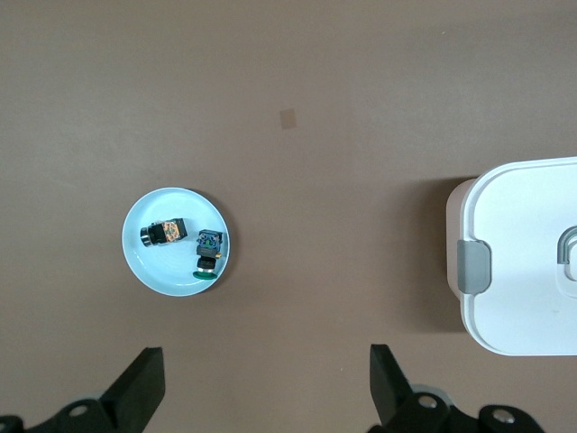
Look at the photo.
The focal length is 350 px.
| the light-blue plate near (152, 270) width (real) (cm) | 18.6 |
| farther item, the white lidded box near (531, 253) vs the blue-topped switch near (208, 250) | blue-topped switch |
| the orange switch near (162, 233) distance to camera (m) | 0.570 |
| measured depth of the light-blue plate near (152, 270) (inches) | 23.8 |
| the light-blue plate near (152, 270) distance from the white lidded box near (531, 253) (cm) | 56.0 |
